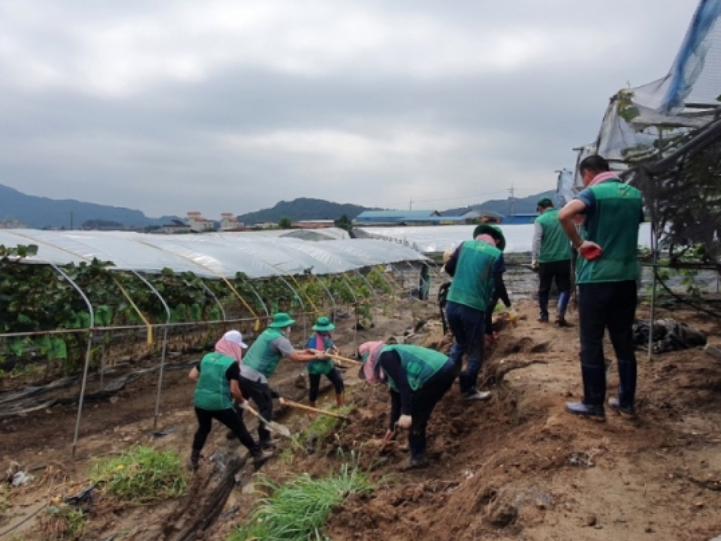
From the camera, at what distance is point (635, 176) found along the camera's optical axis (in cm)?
454

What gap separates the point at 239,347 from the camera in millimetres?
6017

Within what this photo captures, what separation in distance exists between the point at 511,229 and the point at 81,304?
29202 mm

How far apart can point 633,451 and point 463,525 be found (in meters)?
1.05

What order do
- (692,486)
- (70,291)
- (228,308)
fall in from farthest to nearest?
(228,308)
(70,291)
(692,486)

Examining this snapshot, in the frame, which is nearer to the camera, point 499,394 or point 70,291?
point 499,394

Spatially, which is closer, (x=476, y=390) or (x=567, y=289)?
(x=476, y=390)

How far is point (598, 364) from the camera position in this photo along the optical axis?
3396mm

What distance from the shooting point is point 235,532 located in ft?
13.2

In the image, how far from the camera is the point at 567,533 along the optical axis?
2402 mm

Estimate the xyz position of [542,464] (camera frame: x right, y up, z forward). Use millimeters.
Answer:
(983, -1046, 2985)

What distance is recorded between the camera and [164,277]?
1007 centimetres

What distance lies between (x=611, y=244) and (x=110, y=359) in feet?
28.0

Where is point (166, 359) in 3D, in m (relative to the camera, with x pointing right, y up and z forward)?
(-3.48, -1.60, 10.04)

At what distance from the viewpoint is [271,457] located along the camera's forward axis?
580 centimetres

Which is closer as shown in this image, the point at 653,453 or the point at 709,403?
the point at 653,453

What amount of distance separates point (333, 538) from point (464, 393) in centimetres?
213

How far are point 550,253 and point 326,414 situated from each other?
314 cm

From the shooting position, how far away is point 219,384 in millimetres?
5458

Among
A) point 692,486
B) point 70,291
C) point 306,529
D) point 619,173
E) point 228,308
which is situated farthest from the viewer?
point 228,308

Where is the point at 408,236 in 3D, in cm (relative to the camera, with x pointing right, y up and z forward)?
(322, 232, 3719)

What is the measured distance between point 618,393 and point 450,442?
51.7 inches

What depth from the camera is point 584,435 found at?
3.20 metres
